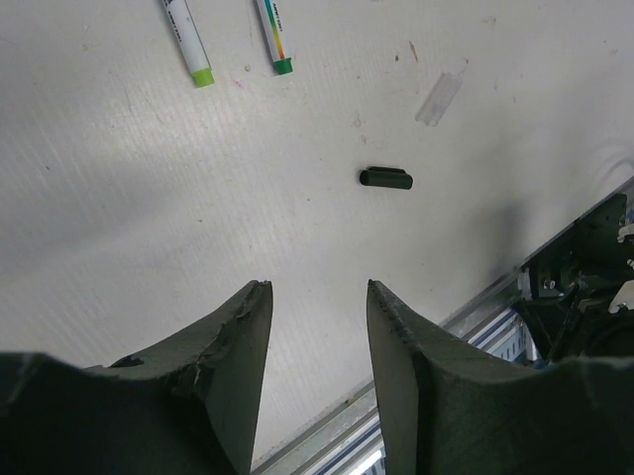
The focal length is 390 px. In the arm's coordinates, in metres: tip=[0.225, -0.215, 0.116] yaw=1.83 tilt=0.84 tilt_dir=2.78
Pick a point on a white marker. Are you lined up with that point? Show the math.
White marker: pixel (179, 20)
Spot straight below the gripper: (227, 239)
Gap right in the image ≈ -0.023 m
Gap up in the image ≈ 0.113 m
Image right, in the arm's axes = (cos(yaw), sin(yaw)) = (cos(1.83), sin(1.83)) = (-0.256, 0.967)
Image up, in the arm's axes = (-sin(yaw), cos(yaw)) = (-0.967, -0.256)
Move = gap right · image right + gap up · image up = -0.023 · (-0.256, 0.967) + 0.113 · (-0.967, -0.256) = (-0.103, -0.051) m
Goal = tip + move = (0.225, -0.215) + (-0.103, -0.051) = (0.122, -0.266) m
Length of the move = √((-0.103)² + (-0.051)²) = 0.115 m
Lined up (within 0.02 m)? 0.115 ≥ 0.02, so no
